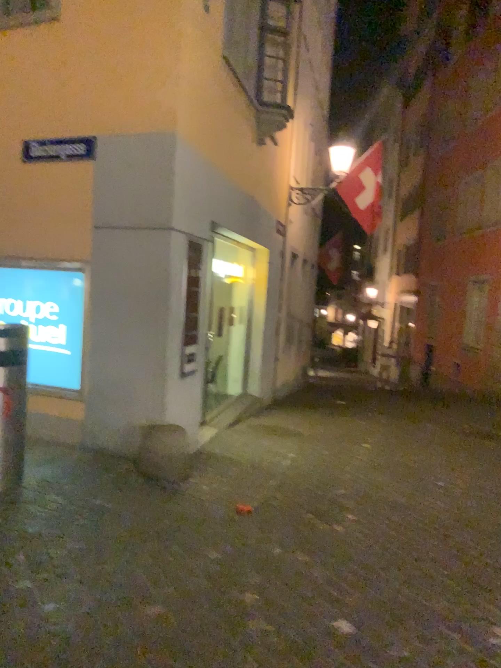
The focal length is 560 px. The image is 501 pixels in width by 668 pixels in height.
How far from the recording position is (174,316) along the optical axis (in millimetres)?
4824

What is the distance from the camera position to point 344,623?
108 inches

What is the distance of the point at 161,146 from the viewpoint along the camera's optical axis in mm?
4812

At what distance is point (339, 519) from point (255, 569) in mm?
1087

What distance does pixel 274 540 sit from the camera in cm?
367

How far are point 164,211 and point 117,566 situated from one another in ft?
9.41

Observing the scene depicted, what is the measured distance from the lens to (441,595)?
3.09 m

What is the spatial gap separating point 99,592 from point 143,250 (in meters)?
2.88

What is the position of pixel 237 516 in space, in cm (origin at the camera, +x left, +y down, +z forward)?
(9, 138, 404)

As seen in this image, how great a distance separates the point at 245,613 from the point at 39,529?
4.93 ft

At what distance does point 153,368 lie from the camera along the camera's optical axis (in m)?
4.89

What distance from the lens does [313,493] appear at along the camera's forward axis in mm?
4660

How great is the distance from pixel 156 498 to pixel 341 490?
5.22 feet

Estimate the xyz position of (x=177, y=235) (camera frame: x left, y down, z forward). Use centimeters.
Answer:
(63, -80, 484)

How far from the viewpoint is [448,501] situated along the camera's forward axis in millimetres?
4680

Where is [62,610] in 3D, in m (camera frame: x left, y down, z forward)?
(0.90, 1.37, 2.68)

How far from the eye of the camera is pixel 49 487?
4176mm
